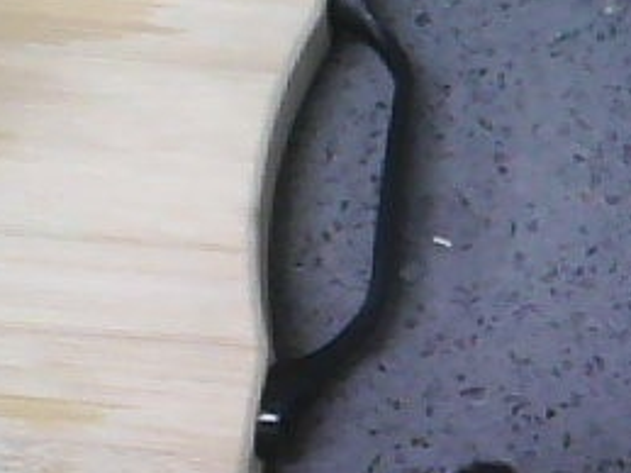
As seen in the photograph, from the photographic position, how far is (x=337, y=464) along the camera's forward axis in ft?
0.77

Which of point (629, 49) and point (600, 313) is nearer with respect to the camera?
point (600, 313)

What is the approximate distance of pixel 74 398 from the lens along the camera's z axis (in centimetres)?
22.8

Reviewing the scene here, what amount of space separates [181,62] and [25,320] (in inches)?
2.43

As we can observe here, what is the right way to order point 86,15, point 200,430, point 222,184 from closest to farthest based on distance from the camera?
point 200,430 → point 222,184 → point 86,15

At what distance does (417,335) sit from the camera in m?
0.24

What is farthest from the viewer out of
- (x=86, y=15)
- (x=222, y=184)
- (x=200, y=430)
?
(x=86, y=15)

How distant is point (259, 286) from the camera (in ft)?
0.77

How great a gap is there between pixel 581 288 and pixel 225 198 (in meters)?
0.07

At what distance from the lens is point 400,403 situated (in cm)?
23.8

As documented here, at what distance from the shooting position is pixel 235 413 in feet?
0.73

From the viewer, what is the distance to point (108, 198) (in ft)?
0.80

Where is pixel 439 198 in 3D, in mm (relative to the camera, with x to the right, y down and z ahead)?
(27, -8, 256)

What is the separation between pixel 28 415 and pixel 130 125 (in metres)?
0.06

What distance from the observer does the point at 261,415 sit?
0.735 ft

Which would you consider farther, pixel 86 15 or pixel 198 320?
pixel 86 15

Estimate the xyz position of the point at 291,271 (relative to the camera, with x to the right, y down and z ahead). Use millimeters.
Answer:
(-5, 7, 252)

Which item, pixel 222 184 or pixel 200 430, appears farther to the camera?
pixel 222 184

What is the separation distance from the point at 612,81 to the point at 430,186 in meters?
0.05

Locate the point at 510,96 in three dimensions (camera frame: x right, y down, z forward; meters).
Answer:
(0.044, -0.031, 0.264)

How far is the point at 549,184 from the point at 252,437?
85mm

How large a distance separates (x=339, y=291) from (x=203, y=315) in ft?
0.10

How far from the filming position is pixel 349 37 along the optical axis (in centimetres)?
27.3
